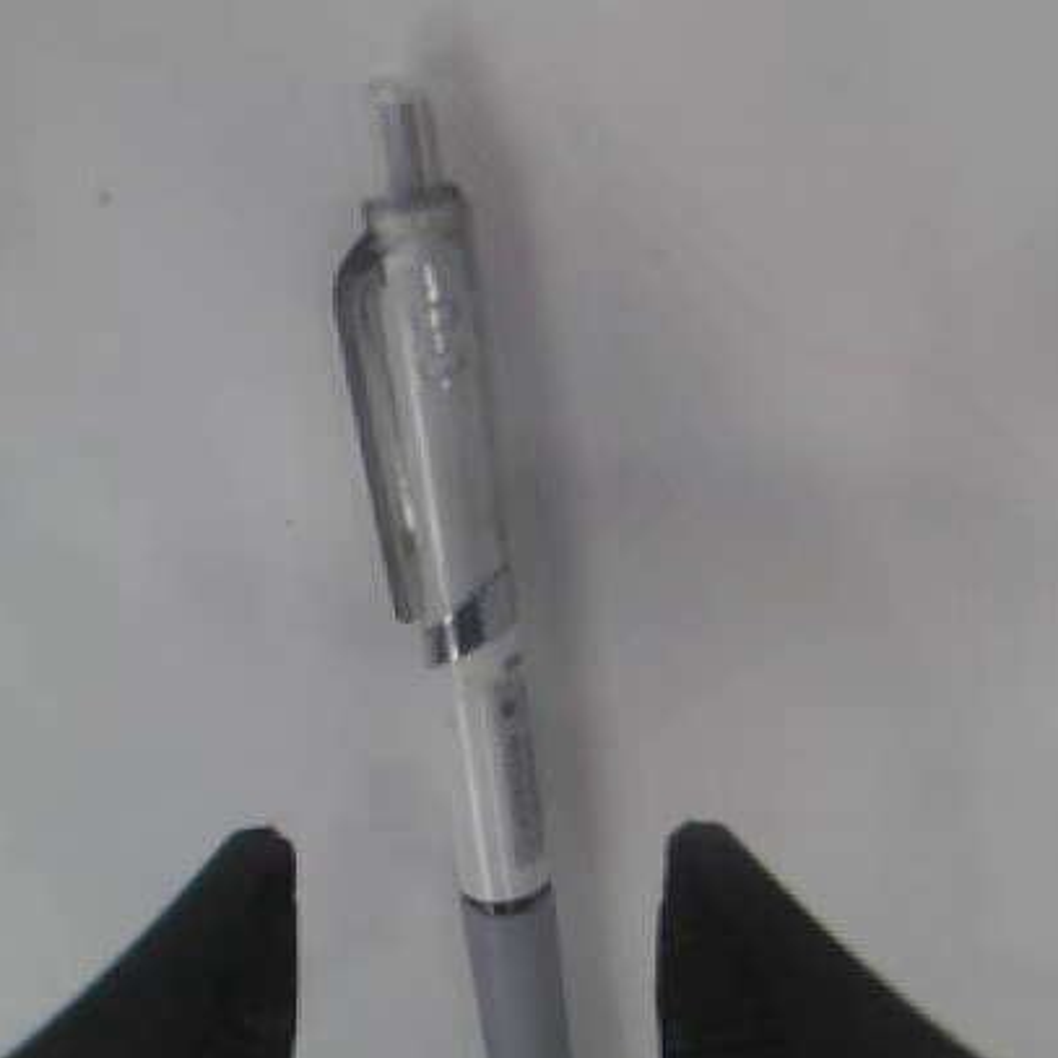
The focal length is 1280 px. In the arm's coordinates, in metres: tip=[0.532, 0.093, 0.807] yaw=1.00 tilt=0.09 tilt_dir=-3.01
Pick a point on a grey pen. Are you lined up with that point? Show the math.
Grey pen: pixel (409, 297)
Where the gripper would land: (491, 761)
Gap right in the image ≈ -0.010 m
Gap up in the image ≈ 0.054 m
Image right, in the arm's axes = (cos(yaw), sin(yaw)) = (cos(1.00), sin(1.00)) = (0.540, 0.841)
Image up, in the arm's axes = (-sin(yaw), cos(yaw)) = (-0.841, 0.540)
Move = gap right · image right + gap up · image up = -0.010 · (0.540, 0.841) + 0.054 · (-0.841, 0.540) = (-0.051, 0.021) m
Goal = tip + move = (0.532, 0.093) + (-0.051, 0.021) = (0.481, 0.114) m
Distance to move = √((-0.051)² + 0.021²) = 0.055 m
Lined up (within 0.02 m)? 0.055 ≥ 0.02, so no
